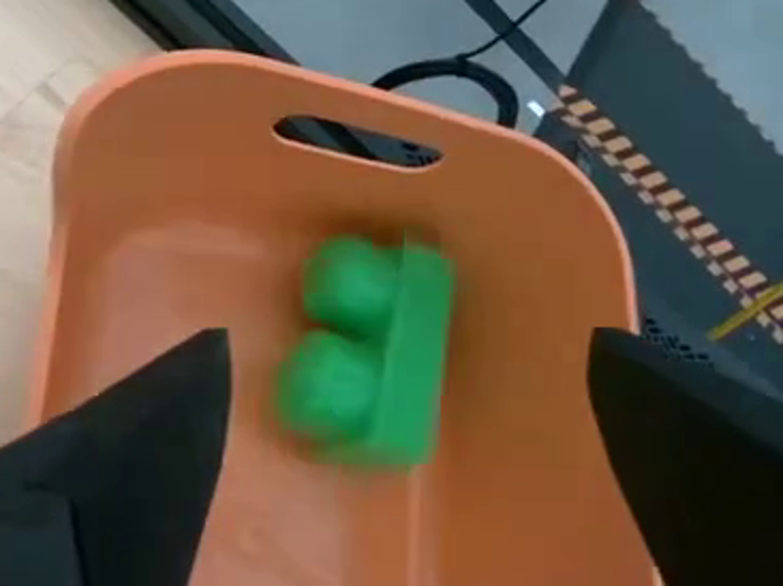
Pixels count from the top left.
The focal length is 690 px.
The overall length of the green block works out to six centimetres.
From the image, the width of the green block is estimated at four centimetres.
